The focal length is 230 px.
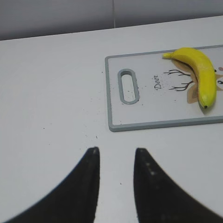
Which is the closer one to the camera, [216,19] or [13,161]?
[13,161]

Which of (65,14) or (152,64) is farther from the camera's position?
(65,14)

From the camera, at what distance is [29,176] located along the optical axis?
0.38 meters

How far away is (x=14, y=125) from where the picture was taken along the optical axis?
0.45m

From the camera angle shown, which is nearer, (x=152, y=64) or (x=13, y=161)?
(x=13, y=161)

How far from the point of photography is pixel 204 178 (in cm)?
35.6

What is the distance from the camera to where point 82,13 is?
0.67m

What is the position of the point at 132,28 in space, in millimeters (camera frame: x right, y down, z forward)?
(62, -244, 663)

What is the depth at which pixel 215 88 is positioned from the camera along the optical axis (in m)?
0.43

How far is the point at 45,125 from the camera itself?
0.45m

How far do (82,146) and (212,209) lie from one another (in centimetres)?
22.2

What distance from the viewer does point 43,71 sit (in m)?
0.56

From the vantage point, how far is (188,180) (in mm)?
355

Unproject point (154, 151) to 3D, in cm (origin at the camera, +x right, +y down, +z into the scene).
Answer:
(7.4, 6.9, 39.2)

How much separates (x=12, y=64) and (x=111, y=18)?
315 mm

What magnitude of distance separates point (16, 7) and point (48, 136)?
42.6cm

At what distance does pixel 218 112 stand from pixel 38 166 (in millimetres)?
337
